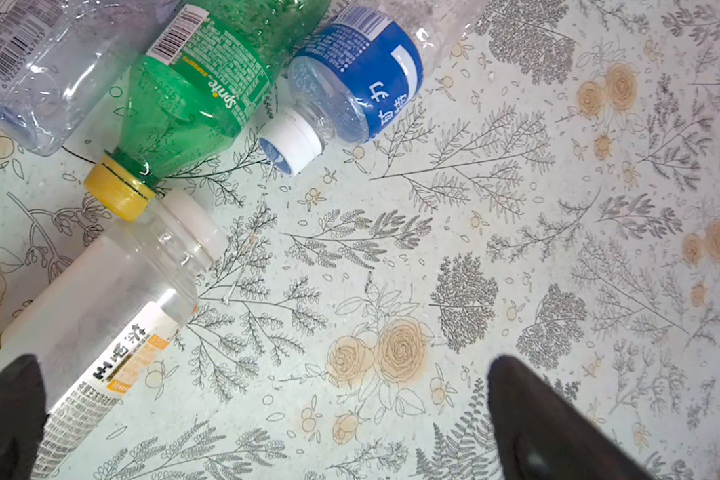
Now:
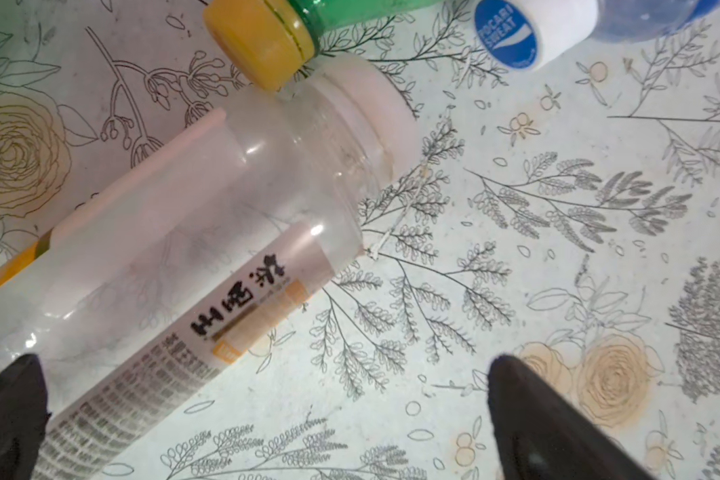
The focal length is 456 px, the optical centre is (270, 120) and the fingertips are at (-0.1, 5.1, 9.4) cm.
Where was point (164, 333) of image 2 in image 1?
[77, 383]
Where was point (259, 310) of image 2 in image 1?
[134, 357]
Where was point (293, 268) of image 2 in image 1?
[150, 328]
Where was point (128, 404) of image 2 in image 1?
[64, 439]
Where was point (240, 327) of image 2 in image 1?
[124, 369]
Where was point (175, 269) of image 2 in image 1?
[88, 340]
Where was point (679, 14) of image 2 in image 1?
[363, 135]
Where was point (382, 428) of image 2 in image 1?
[248, 418]
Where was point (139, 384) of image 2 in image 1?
[67, 421]
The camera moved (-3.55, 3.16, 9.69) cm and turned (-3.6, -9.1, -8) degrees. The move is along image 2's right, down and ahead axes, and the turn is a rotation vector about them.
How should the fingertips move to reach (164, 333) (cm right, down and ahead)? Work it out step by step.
Same point in image 1: (77, 383)
Lens distortion: small, but non-square pixels can throw off triangulation
Depth ≈ 10.5 cm
Right of the camera ≈ -2.4 cm
Down from the camera ≈ 4.6 cm
Offset = (right, down, depth) − fingertips = (-2.4, 4.6, 10.5) − (-0.1, 5.1, 9.4) = (-2.3, -0.5, 1.1) cm
Between the fingers? maybe
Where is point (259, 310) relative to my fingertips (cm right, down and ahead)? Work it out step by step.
Same point in image 1: (134, 357)
Lens distortion: small, but non-square pixels can throw off triangulation
Depth ≈ 11.1 cm
Right of the camera ≈ -0.3 cm
Down from the camera ≈ 4.3 cm
Offset = (right, down, depth) − fingertips = (-0.3, 4.3, 11.1) − (-0.1, 5.1, 9.4) = (-0.2, -0.8, 1.7) cm
Between the fingers? no
